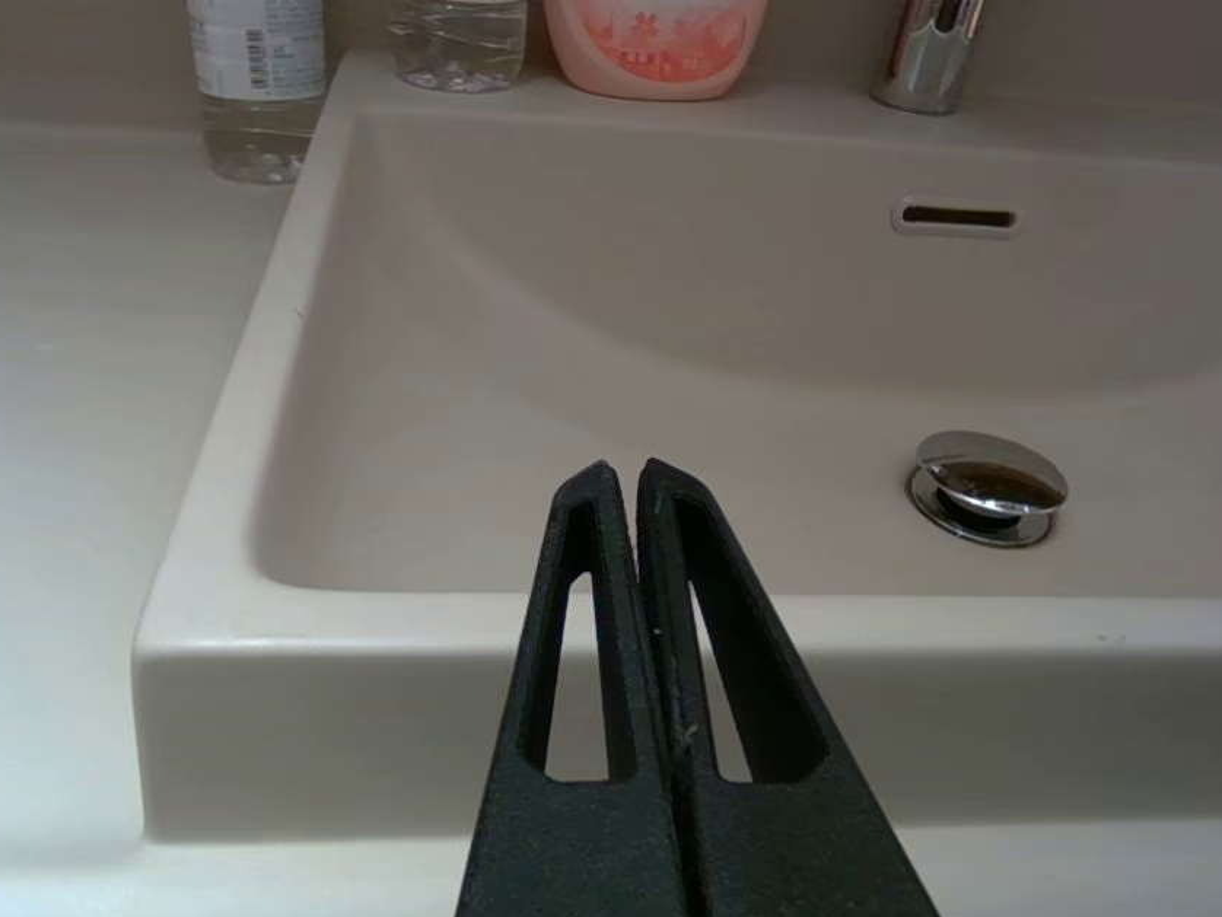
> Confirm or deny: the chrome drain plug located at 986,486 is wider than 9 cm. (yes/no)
No.
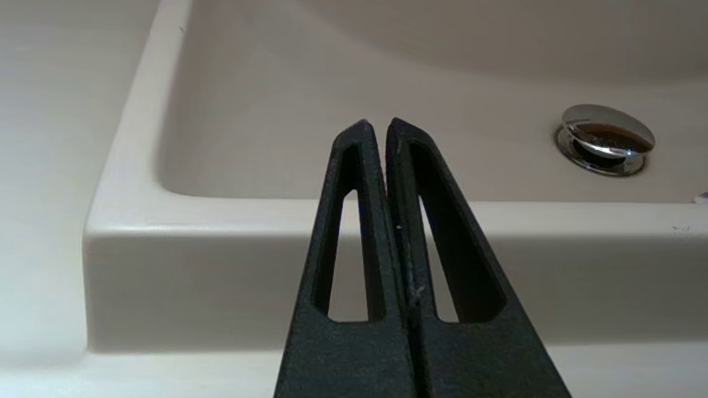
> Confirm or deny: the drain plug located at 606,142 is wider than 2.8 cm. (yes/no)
Yes.
